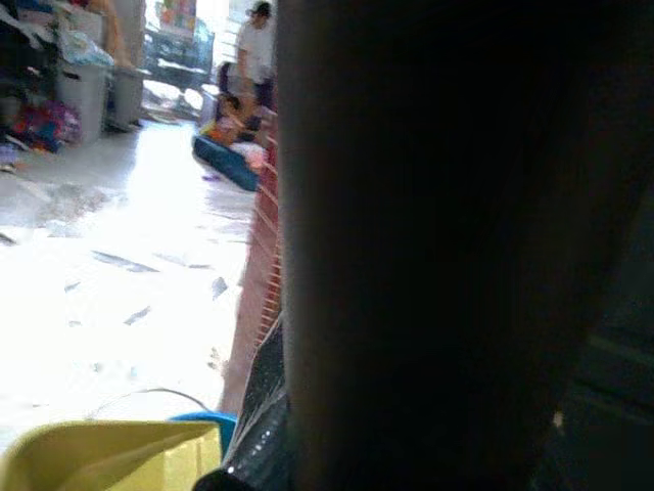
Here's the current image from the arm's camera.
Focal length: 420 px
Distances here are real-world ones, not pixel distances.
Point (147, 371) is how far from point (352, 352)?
120.3 cm.
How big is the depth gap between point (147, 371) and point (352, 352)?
104.9 cm.
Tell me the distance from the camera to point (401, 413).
6.4 cm.
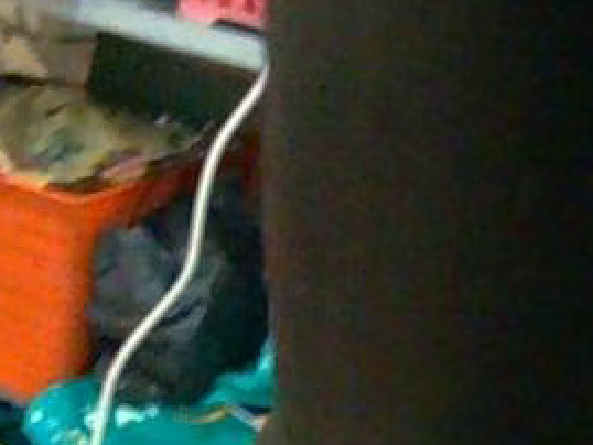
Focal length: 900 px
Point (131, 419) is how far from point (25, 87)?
40.6 cm.
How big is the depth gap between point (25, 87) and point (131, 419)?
22.5 cm.
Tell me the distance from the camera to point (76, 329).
77.5 cm.
